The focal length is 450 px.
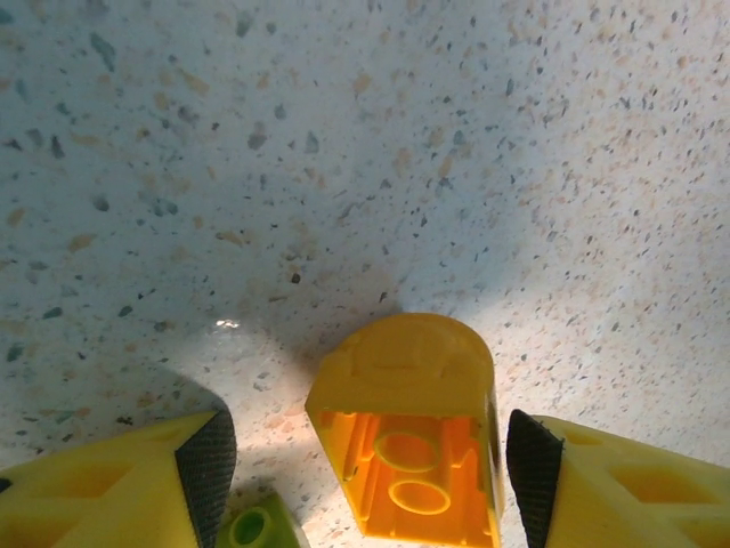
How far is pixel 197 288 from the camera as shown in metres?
0.078

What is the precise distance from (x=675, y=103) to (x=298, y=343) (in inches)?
4.86

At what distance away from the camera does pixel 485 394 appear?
2.96 inches

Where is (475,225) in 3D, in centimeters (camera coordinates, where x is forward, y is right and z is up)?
(10.4, 2.6, 1.1)

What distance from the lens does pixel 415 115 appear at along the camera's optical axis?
0.085 meters

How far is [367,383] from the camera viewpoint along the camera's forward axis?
3.11 inches

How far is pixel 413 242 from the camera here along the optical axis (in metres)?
0.097

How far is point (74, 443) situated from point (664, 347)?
0.685 feet

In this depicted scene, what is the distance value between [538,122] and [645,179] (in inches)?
2.09

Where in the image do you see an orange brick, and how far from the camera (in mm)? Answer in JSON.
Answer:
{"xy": [405, 428], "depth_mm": 79}

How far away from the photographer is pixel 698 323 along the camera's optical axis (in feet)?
0.639

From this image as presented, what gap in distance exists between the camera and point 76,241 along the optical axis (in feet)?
0.217

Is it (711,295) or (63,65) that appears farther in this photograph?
(711,295)

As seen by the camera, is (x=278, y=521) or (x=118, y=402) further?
(x=278, y=521)

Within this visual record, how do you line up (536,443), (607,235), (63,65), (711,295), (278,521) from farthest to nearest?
1. (711,295)
2. (607,235)
3. (278,521)
4. (536,443)
5. (63,65)

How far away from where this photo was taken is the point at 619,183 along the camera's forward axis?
126mm

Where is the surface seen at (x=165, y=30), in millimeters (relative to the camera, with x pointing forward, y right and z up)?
(61, -28, 34)
